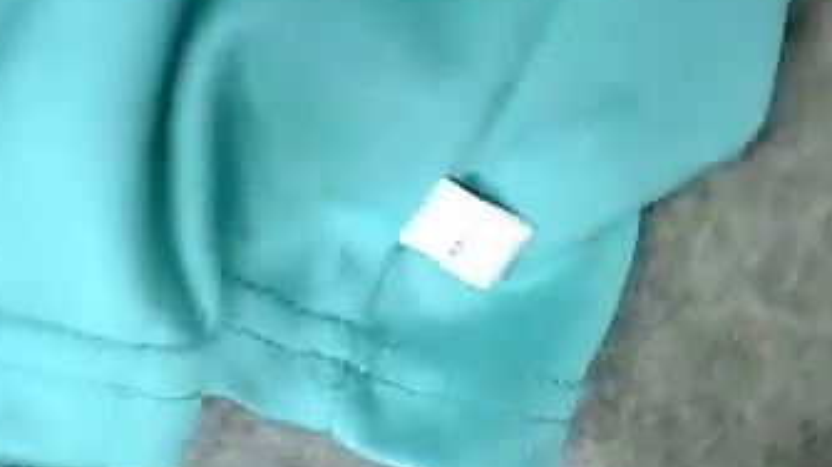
Question: Looking at the small white tag at pixel column 463, row 234, how wide is it?
Answer: 16 millimeters

Question: Given the teal shirt at pixel column 147, row 63 and the small white tag at pixel column 463, row 234, return the one farther from the camera.
Answer: the small white tag

